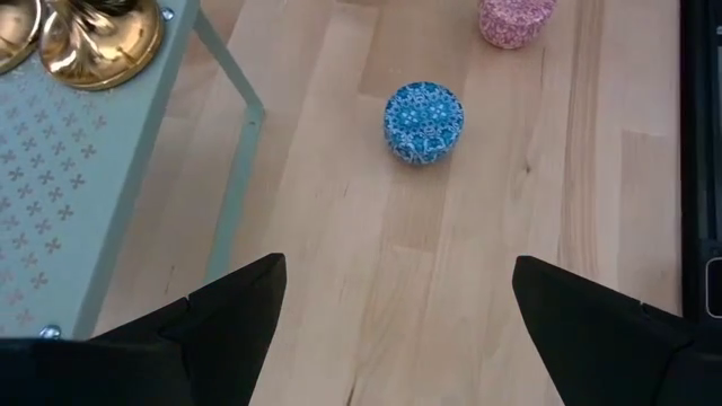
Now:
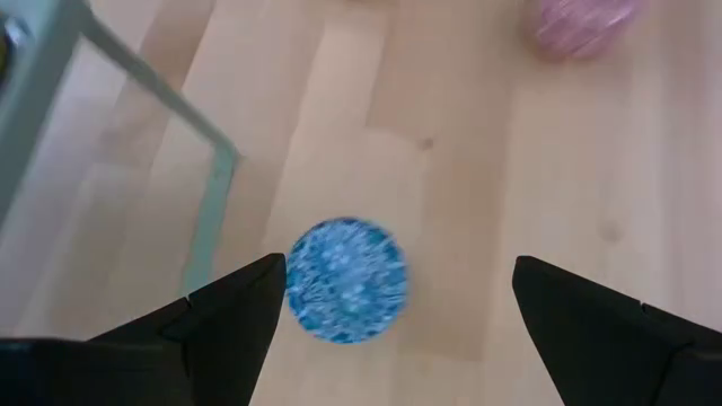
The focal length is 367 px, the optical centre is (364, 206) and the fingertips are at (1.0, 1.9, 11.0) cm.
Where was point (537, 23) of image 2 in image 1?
[483, 21]
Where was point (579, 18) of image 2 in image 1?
[508, 18]
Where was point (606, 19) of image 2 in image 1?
[526, 20]
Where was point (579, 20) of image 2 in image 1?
[509, 20]
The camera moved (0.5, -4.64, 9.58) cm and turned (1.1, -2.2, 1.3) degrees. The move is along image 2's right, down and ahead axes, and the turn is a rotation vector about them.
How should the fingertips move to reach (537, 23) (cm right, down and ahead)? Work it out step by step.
In image 1: (483, 21)
Lens distortion: small
Corrected for the turn = (483, 21) rotated by (-1.1, 2.2, -1.3) degrees = (493, 25)
Parallax in x = 493 - 537 = -44 px
Pixels from centre = 493 - 364 = 129 px
Depth = (focal length * move right - pixels from centre * move ahead) / parallax = (367 * 0.5 - 129 * 9.58) / (-44) = (183.5 - 1235.82) / (-44) = -1052.32 / (-44) = 23.9 cm
Right of the camera ~ 11.4 cm
Down from the camera ~ -12.1 cm
Offset = (right, down, depth) - fingertips = (11.4, -12.1, 23.9) - (1.0, 1.9, 11.0) = (10.4, -14.0, 12.9) cm
Between the fingers? no
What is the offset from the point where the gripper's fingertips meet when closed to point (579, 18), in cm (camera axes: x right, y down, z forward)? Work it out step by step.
In image 1: (508, 18)
Lens distortion: small
Corrected for the turn = (508, 18) rotated by (-1.1, 2.2, -1.3) degrees = (519, 21)
Parallax in x = 519 - 579 = -60 px
Pixels from centre = 519 - 364 = 155 px
Depth = (focal length * move right - pixels from centre * move ahead) / parallax = (367 * 0.5 - 155 * 9.58) / (-60) = (183.5 - 1484.9) / (-60) = -1301.4 / (-60) = 21.7 cm
Right of the camera ~ 12.9 cm
Down from the camera ~ -11.3 cm
Offset = (right, down, depth) - fingertips = (12.9, -11.3, 21.7) - (1.0, 1.9, 11.0) = (11.9, -13.2, 10.7) cm
Between the fingers? no
